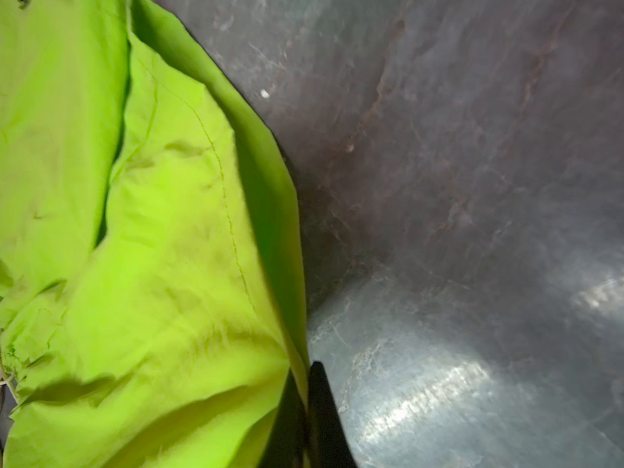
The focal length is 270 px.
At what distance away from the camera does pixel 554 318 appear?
11.1 cm

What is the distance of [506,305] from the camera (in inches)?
4.62

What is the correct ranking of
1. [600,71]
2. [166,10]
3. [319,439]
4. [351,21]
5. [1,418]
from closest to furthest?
[319,439] < [600,71] < [351,21] < [166,10] < [1,418]

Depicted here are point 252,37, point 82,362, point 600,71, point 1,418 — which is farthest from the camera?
point 1,418

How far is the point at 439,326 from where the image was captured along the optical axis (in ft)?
0.426

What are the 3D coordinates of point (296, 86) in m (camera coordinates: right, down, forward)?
(-0.009, -0.079, 0.153)

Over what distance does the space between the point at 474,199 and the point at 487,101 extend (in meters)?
0.038

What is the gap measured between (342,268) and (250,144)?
8.9 centimetres

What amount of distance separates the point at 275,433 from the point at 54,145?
0.339 metres

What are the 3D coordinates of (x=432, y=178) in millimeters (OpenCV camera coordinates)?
(55, -24, 126)

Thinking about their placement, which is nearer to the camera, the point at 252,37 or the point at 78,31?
the point at 252,37

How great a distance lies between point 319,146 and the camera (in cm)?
14.9

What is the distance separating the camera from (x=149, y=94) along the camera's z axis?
19.4cm

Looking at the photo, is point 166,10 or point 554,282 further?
point 166,10

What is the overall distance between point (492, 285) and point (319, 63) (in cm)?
13.2

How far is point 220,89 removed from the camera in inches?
6.78

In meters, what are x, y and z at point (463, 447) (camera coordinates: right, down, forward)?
(0.069, 0.092, 0.130)

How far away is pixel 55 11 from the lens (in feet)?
0.745

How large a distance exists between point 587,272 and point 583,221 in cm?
1.8

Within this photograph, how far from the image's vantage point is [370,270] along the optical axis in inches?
5.61

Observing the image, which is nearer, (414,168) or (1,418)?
(414,168)

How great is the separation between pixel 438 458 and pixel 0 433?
2.395 feet

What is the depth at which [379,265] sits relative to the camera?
140mm
